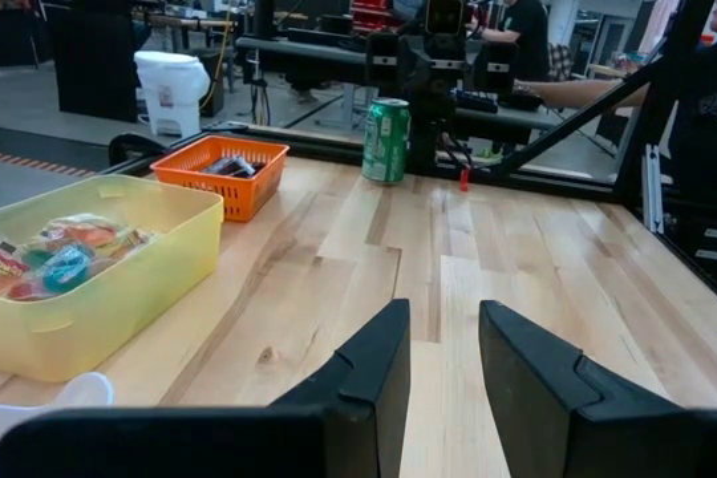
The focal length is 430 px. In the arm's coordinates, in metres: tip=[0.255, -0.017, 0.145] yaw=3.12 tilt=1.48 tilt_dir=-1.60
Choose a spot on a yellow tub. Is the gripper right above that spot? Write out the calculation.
Yellow tub: pixel (48, 339)
Spot straight below the gripper: below the image
Offset right in the image ≈ -0.201 m
Offset up in the image ≈ 0.106 m
Image right, in the arm's axes = (cos(yaw), sin(yaw)) = (cos(3.12), sin(3.12)) = (-1.000, 0.022)
Image up, in the arm's axes = (-sin(yaw), cos(yaw)) = (-0.022, -1.000)
Move = offset right · image right + offset up · image up = -0.201 · (-1.000, 0.022) + 0.106 · (-0.022, -1.000) = (0.199, -0.110) m
Target = tip + move = (0.255, -0.017) + (0.199, -0.110) = (0.454, -0.127) m
Distance to move = √(0.199² + (-0.110)²) = 0.227 m
Lined up (within 0.02 m)? 0.227 ≥ 0.02, so no
